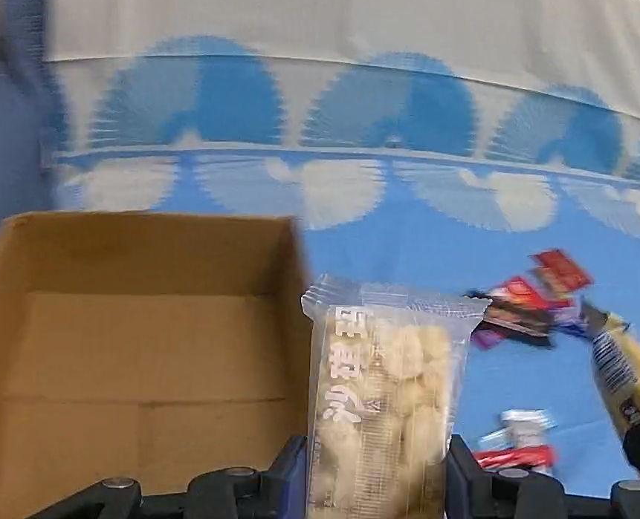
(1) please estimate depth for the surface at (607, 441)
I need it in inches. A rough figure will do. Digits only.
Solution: 20
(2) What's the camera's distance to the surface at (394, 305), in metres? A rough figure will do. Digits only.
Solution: 0.15
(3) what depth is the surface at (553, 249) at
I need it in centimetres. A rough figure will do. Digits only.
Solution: 77
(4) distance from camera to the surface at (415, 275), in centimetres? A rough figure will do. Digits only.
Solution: 68
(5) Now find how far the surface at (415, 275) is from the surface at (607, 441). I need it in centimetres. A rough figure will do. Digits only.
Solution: 31
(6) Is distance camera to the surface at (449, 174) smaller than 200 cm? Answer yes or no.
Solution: Yes
